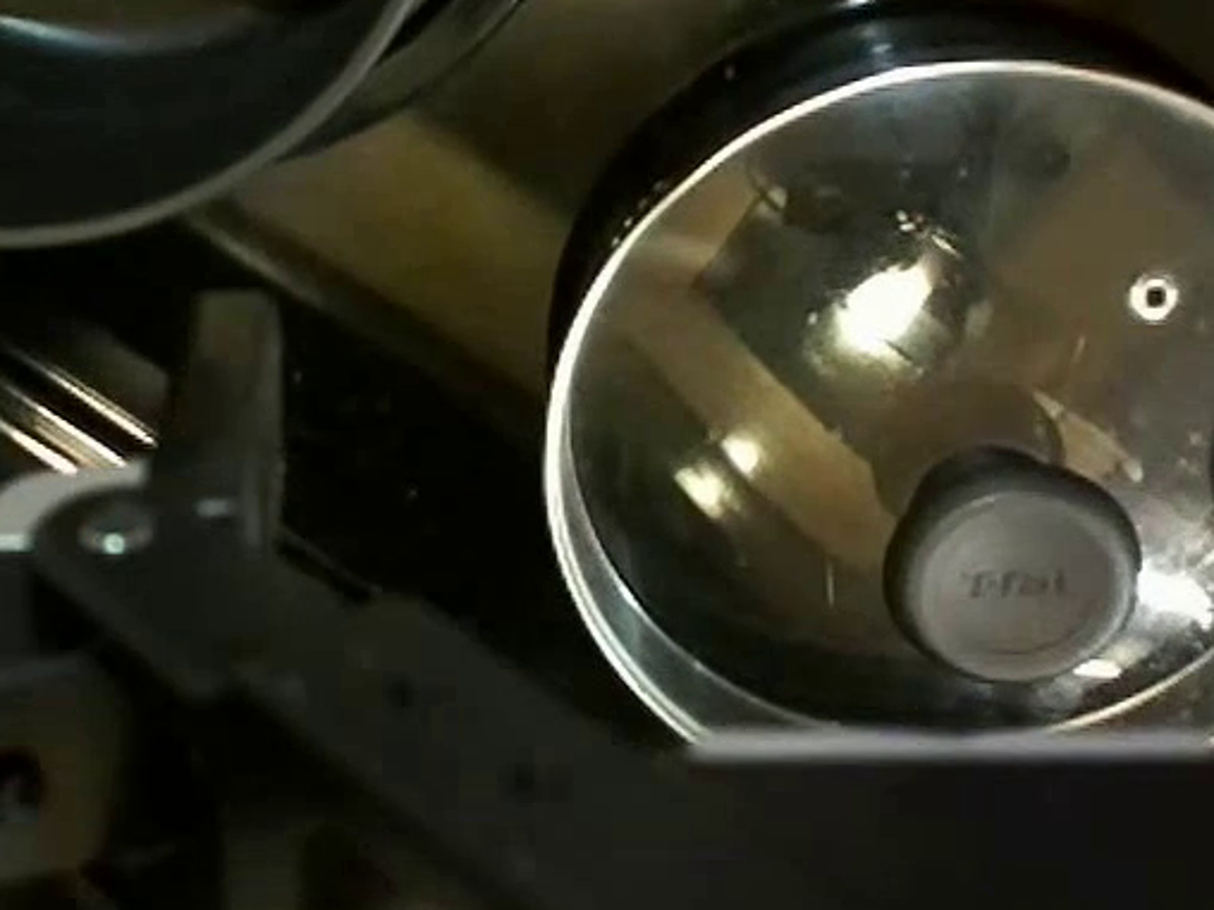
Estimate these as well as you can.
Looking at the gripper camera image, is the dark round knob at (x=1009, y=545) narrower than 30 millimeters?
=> No
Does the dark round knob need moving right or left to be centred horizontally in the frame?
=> Left
